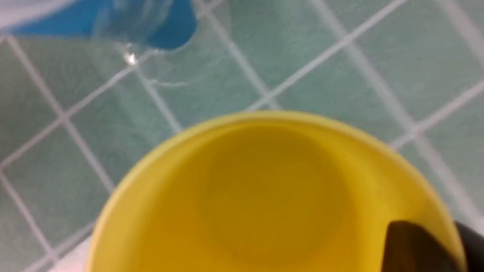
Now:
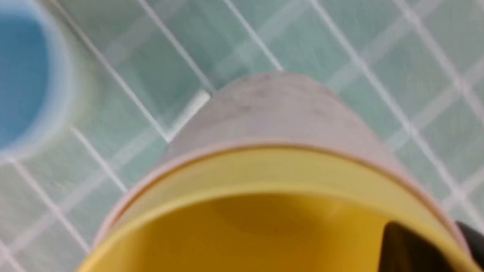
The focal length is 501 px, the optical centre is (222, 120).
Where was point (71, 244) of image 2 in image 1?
out of view
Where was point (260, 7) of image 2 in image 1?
[185, 82]
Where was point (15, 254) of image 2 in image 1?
out of view
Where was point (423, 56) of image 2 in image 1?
[409, 148]
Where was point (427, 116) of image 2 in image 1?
hidden
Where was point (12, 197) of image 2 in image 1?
out of view
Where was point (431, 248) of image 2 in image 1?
on the gripper
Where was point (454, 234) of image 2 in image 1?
on the gripper
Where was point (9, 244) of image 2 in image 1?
out of view
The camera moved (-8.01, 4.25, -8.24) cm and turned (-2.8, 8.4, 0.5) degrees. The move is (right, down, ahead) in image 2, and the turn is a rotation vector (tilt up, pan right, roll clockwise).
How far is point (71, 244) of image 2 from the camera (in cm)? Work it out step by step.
Match in image 1: out of view, so can't triangulate
Estimated depth ≈ 32.2 cm
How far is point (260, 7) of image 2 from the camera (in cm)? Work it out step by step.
Match in image 1: (185, 82)
Lens distortion: small
Corrected for the turn = (185, 82) rotated by (2.8, -8.4, -0.5) degrees = (109, 57)
Shift in x = 109 − 260 = -151 px
Pixels from centre = 109 − 222 = -113 px
Depth = (focal length × move right − pixels from centre × move ahead) / shift = (501 × (-8.01) − (-113) × (-8.24)) / (-151) = (-4013.01 − 931.12) / (-151) = -4944.13 / (-151) = 32.7 cm
